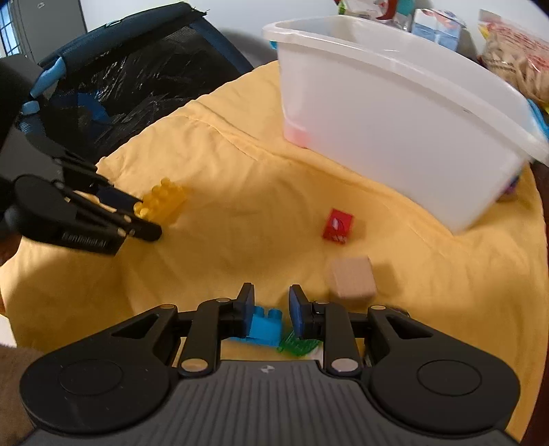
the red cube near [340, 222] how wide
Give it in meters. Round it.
Around 0.02 m across.

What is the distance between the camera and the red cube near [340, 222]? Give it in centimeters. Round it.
Maybe 20 cm.

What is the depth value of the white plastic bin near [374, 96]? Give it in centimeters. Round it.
Estimated at 17 cm.

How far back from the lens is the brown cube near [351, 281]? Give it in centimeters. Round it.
Approximately 16 cm.

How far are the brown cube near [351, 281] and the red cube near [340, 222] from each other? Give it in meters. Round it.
0.06 m or so.

